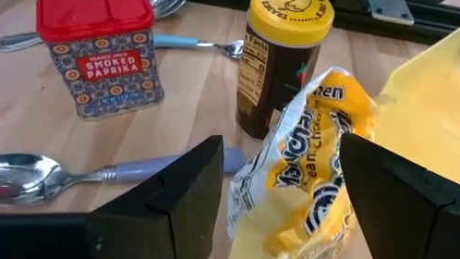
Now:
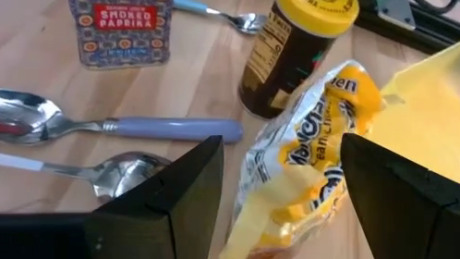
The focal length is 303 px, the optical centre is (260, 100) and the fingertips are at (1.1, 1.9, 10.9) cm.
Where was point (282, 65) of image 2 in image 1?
[270, 84]
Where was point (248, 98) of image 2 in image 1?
[246, 123]
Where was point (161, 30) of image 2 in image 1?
[148, 71]
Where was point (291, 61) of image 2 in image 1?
[278, 78]
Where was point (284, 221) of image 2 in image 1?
[279, 251]
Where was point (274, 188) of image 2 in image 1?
[260, 215]
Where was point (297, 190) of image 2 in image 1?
[283, 215]
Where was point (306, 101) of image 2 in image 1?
[288, 117]
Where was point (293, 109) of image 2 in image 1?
[275, 128]
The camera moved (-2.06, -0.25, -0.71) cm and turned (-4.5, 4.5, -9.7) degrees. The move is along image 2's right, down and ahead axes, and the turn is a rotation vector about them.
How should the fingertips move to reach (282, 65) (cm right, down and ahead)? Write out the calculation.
In image 1: (270, 84)
Lens distortion: small
Corrected for the turn = (270, 84) rotated by (4.5, -4.5, 9.7) degrees = (251, 60)
Shift in x = 251 - 282 = -31 px
Pixels from centre = 251 - 260 = -9 px
Depth = (focal length · move right - pixels from centre · move ahead) / shift = (303 · (-2.06) - (-9) · (-0.71)) / (-31) = (-624.18 - 6.39) / (-31) = -630.57 / (-31) = 20.3 cm
Right of the camera = (x - centre x) · depth / focal length = (282 - 260) · 20.3 / 303 = 1.5 cm
Down from the camera = (y - centre y) · depth / focal length = (65 - 100) · 20.3 / 303 = -2.3 cm
Offset = (right, down, depth) - fingertips = (1.5, -2.3, 20.3) - (1.1, 1.9, 10.9) = (0.4, -4.2, 9.4) cm
Between the fingers? no
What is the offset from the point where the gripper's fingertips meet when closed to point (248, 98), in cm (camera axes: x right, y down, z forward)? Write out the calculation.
In image 1: (246, 123)
Lens distortion: small
Corrected for the turn = (246, 123) rotated by (4.5, -4.5, 9.7) degrees = (220, 95)
Shift in x = 220 - 248 = -28 px
Pixels from centre = 220 - 260 = -40 px
Depth = (focal length · move right - pixels from centre · move ahead) / shift = (303 · (-2.06) - (-40) · (-0.71)) / (-28) = (-624.18 - 28.4) / (-28) = -652.58 / (-28) = 23.3 cm
Right of the camera = (x - centre x) · depth / focal length = (248 - 260) · 23.3 / 303 = -0.9 cm
Down from the camera = (y - centre y) · depth / focal length = (98 - 100) · 23.3 / 303 = -0.2 cm
Offset = (right, down, depth) - fingertips = (-0.9, -0.2, 23.3) - (1.1, 1.9, 10.9) = (-2.0, -2.1, 12.4) cm
Between the fingers? no
